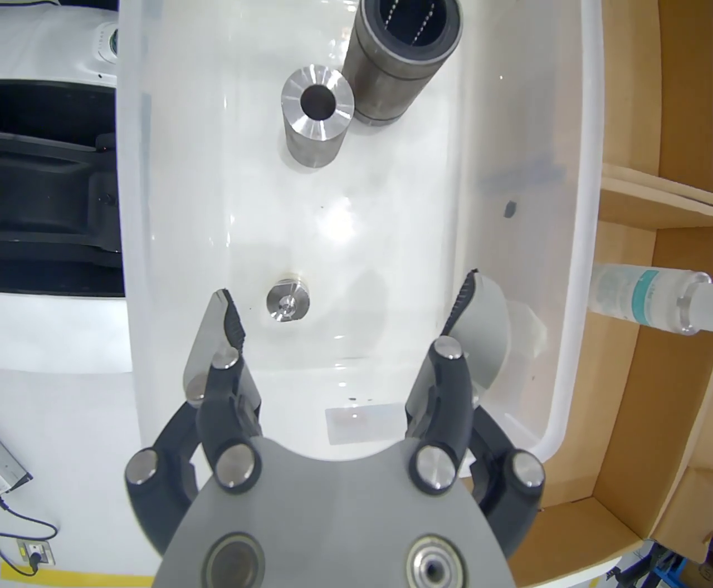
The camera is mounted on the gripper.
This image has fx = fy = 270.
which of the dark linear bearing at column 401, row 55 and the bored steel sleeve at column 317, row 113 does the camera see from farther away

The farther one is the bored steel sleeve.

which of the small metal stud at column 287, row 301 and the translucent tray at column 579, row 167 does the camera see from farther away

The farther one is the small metal stud.

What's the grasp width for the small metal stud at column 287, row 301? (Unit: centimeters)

2.6 cm

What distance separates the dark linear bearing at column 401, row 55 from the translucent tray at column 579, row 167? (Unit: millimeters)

Somewhere around 96 mm.

